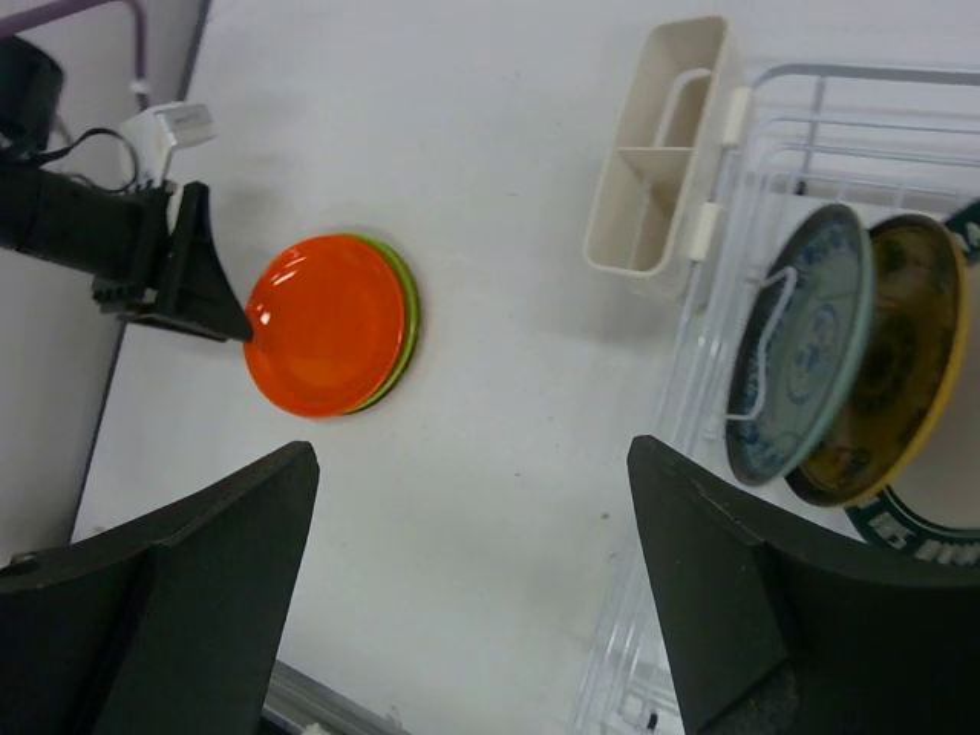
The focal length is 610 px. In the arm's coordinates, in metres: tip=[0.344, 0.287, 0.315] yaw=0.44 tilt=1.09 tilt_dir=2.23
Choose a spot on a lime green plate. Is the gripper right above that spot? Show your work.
Lime green plate: pixel (414, 305)
Going straight down, the gripper lands at: (649, 466)
Offset right in the picture ~ -0.173 m
Offset up in the picture ~ 0.129 m
Picture right, in the arm's axes = (cos(yaw), sin(yaw)) = (cos(0.44), sin(0.44)) = (0.905, 0.426)
Picture up, in the arm's axes = (-sin(yaw), cos(yaw)) = (-0.426, 0.905)
Move = offset right * picture right + offset up * picture up = -0.173 * (0.905, 0.426) + 0.129 * (-0.426, 0.905) = (-0.212, 0.043) m
Goal = tip + move = (0.344, 0.287) + (-0.212, 0.043) = (0.132, 0.330) m
Distance to move = sqrt((-0.212)**2 + 0.043**2) = 0.216 m
Lined up (within 0.02 m)? 0.216 >= 0.02, so no
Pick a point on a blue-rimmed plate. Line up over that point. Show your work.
Blue-rimmed plate: pixel (818, 340)
Going straight down, the gripper lands at: (649, 466)
Offset right in the picture ~ 0.098 m
Offset up in the picture ~ 0.056 m
Picture right, in the arm's axes = (cos(yaw), sin(yaw)) = (cos(0.44), sin(0.44)) = (0.905, 0.426)
Picture up, in the arm's axes = (-sin(yaw), cos(yaw)) = (-0.426, 0.905)
Move = offset right * picture right + offset up * picture up = 0.098 * (0.905, 0.426) + 0.056 * (-0.426, 0.905) = (0.065, 0.092) m
Goal = tip + move = (0.344, 0.287) + (0.065, 0.092) = (0.409, 0.379) m
Distance to move = sqrt(0.065**2 + 0.092**2) = 0.113 m
Lined up before moving (within 0.02 m)? 0.113 >= 0.02, so no
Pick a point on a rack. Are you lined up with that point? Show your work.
Rack: pixel (873, 138)
Going straight down, the gripper lands at: (649, 466)
Offset right in the picture ~ 0.152 m
Offset up in the picture ~ 0.200 m
Picture right, in the arm's axes = (cos(yaw), sin(yaw)) = (cos(0.44), sin(0.44)) = (0.905, 0.426)
Picture up, in the arm's axes = (-sin(yaw), cos(yaw)) = (-0.426, 0.905)
Move = offset right * picture right + offset up * picture up = 0.152 * (0.905, 0.426) + 0.200 * (-0.426, 0.905) = (0.052, 0.246) m
Goal = tip + move = (0.344, 0.287) + (0.052, 0.246) = (0.396, 0.533) m
Distance to move = sqrt(0.052**2 + 0.246**2) = 0.251 m
Lined up (within 0.02 m)? 0.251 >= 0.02, so no
